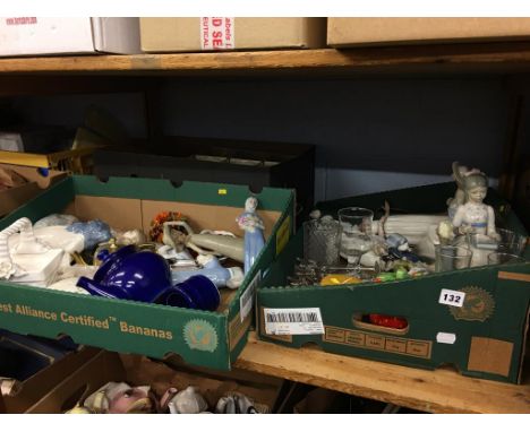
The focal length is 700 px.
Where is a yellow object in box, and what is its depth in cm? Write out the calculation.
Position in the image: (339, 279)
Opposite edges: (321, 281), (361, 279)
Span in the image = sqrt((361 - 321)^2 + (281 - 279)^2) = 40 px
Actual span: about 8.7 cm
Depth = focal length * actual span / span in the image = 700 * 8.7 / 40 = 152.2 cm
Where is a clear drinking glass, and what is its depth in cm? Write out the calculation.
Position in the image: (356, 232)
Opposite edges: (353, 264), (357, 207)
Span in the image = sqrt((357 - 353)^2 + (264 - 207)^2) = 57 px
Actual span: about 13.9 cm
Depth = focal length * actual span / span in the image = 700 * 13.9 / 57 = 170.7 cm
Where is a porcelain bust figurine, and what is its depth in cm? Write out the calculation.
Position in the image: (470, 216)
Opposite edges: (463, 166), (475, 266)
Span in the image = sqrt((475 - 463)^2 + (266 - 166)^2) = 101 px
Actual span: about 22.0 cm
Depth = focal length * actual span / span in the image = 700 * 22.0 / 101 = 152.5 cm
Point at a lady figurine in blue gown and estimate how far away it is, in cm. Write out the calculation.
Position in the image: (251, 232)
Opposite edges: (249, 269), (250, 197)
Span in the image = sqrt((250 - 249)^2 + (269 - 197)^2) = 72 px
Actual span: about 16.4 cm
Depth = focal length * actual span / span in the image = 700 * 16.4 / 72 = 159.4 cm
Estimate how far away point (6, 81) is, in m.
1.739
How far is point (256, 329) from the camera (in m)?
1.461
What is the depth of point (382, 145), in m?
1.986
